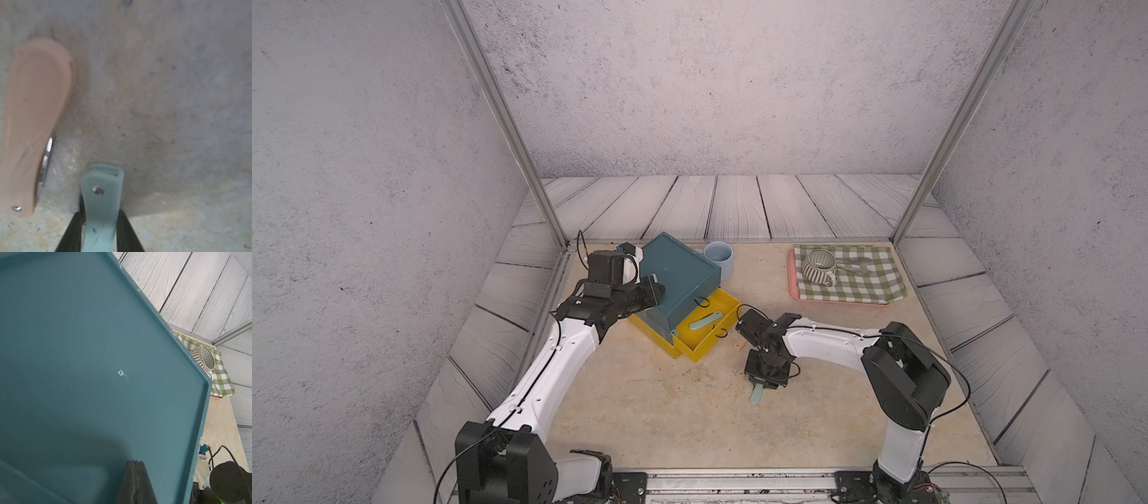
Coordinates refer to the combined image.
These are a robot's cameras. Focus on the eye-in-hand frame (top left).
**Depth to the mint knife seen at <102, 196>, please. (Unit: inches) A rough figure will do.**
Roughly 3 in from the viewpoint.

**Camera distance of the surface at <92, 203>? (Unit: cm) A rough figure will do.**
The surface at <92, 203> sits about 8 cm away.

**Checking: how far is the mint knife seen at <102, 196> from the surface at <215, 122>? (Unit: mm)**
approx 64 mm

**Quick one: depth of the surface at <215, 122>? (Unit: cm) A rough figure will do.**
I'd say 7 cm.

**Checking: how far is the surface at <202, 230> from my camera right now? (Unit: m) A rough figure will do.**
0.10 m.

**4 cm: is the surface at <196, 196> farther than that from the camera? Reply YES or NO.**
YES

